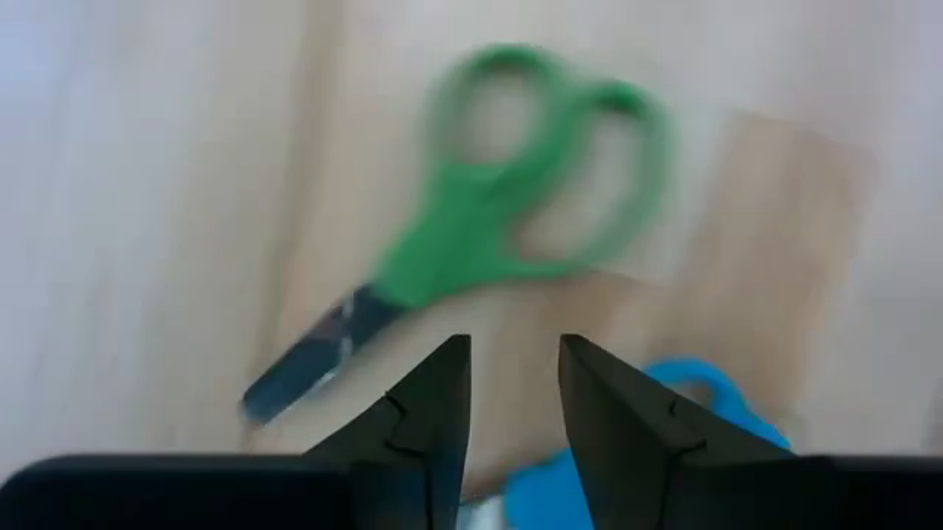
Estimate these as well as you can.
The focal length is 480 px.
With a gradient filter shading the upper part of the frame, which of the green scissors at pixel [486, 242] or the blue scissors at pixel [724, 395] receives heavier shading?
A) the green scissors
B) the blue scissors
A
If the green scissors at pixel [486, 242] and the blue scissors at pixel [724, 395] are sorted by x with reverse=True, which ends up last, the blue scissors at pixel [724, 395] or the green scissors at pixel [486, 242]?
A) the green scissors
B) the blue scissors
A
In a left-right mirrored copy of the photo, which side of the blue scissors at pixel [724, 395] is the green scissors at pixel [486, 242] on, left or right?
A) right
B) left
A
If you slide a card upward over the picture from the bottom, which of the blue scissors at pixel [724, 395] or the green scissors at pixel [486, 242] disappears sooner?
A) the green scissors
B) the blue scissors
B
